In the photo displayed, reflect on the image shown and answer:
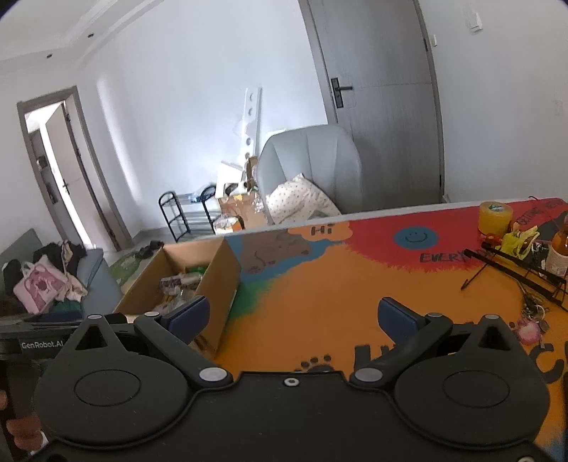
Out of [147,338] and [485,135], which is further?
[485,135]

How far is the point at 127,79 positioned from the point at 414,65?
2.642 m

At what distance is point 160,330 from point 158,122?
8.787ft

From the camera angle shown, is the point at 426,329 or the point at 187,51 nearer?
the point at 426,329

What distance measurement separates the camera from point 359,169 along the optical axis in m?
1.071

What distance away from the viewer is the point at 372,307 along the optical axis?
1.304 ft

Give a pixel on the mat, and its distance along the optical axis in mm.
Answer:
[320, 295], 452 mm

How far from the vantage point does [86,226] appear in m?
2.803

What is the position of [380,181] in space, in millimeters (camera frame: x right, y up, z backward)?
(737, 447, -2089)

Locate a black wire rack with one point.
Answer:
[515, 274]

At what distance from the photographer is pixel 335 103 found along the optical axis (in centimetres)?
183.9

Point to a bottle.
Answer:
(559, 252)

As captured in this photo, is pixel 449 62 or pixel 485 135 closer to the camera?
pixel 485 135

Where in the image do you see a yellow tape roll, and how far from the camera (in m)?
(495, 217), 0.428 m

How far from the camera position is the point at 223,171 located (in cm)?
197.9

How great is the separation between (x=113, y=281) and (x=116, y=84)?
6.691 feet

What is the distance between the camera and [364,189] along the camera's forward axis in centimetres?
110.9

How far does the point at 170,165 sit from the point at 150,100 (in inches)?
27.71

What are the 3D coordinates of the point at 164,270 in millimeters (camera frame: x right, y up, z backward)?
(-268, -74, -512)

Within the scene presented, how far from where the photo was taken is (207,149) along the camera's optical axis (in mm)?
2229

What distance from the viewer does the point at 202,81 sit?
75.16 inches
